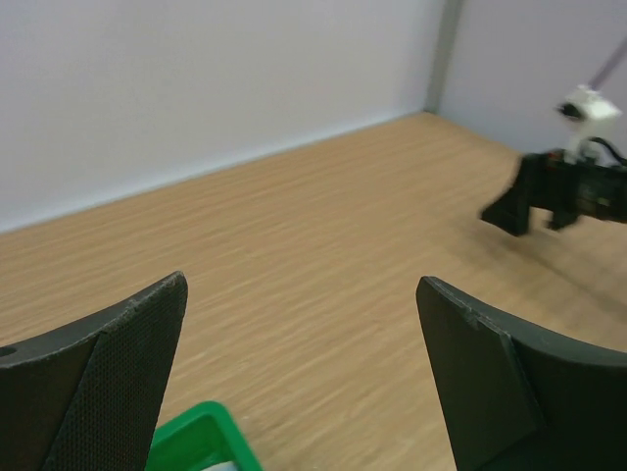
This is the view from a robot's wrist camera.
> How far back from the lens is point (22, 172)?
about 54.4 cm
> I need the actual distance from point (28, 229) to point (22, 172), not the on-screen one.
about 8.2 cm
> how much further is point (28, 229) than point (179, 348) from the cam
about 15.4 cm
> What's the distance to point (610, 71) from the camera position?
about 63.5 cm
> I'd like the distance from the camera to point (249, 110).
about 69.5 cm
